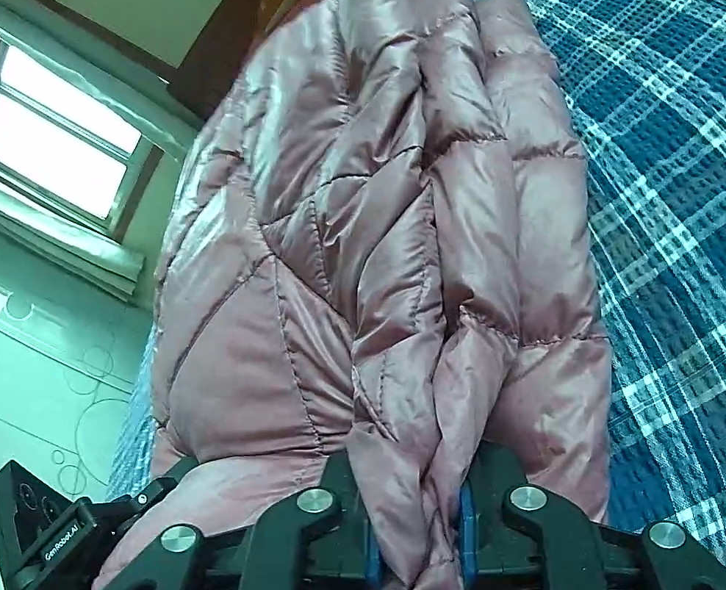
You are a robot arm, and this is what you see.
(1) Would you say the spot at pixel <255, 28> sits under 1 m away from the camera? Write 1 for yes and 0 for no.
Solution: 0
(2) What is the distance between the camera and the spot at pixel <566, 402> in m?
Solution: 0.10 m
(3) In this picture, how far from the camera is the spot at pixel <132, 241> in m?
Solution: 2.52 m
(4) Tell me which of the spot at pixel <467, 360> and the spot at pixel <253, 369> sits nearer to the lens.
Solution: the spot at pixel <467, 360>
(5) The spot at pixel <101, 272>: more than 6 m from the lens or not? Write 1 for yes and 0 for no.
Solution: 0
(6) Please tell me the depth of the spot at pixel <139, 295> as seen from the camera. In m, please.
Solution: 2.75 m
